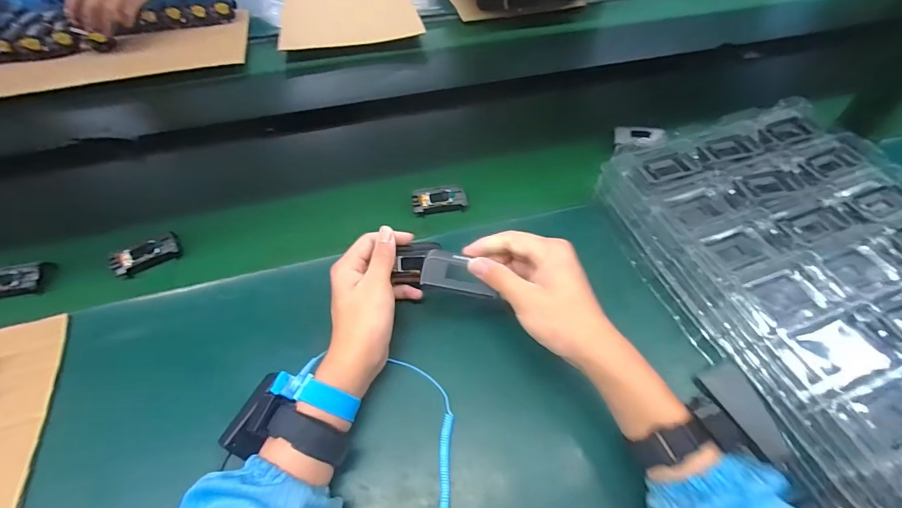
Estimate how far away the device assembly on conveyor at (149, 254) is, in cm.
49.4
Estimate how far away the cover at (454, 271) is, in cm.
38.5
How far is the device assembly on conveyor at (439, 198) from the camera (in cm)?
53.7
